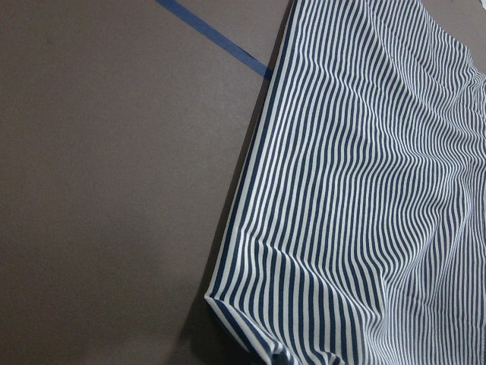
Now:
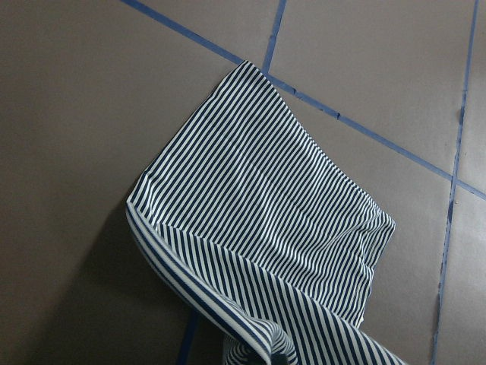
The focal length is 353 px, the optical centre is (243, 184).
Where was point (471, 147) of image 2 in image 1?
out of view
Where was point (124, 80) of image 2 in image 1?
[131, 117]
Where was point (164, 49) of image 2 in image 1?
[201, 67]
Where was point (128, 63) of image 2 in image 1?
[139, 86]
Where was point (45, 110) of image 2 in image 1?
out of view
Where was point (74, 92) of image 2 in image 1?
[24, 135]
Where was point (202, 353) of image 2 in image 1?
out of view
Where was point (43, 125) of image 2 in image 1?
out of view
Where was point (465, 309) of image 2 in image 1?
out of view
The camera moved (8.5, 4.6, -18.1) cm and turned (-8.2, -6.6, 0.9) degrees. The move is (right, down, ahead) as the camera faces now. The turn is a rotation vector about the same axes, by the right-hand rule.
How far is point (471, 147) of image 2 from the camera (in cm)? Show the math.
Same point in image 1: out of view, so can't triangulate
Depth ≈ 63.9 cm
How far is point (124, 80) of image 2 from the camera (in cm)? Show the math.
Same point in image 1: (131, 117)
Lens distortion: small
Corrected for the turn = (131, 117) rotated by (8.2, 6.6, -0.9) degrees = (170, 67)
Disparity in x = 170 − 124 = 46 px
Pixels from centre = 170 − 243 = -73 px
Depth = (focal length × move right − pixels from centre × move ahead) ÷ disparity = (353 × 8.5 − (-73) × (-18.1)) ÷ 46 = (3000.5 − 1321.3) ÷ 46 = 1679.2 ÷ 46 = 36.5 cm
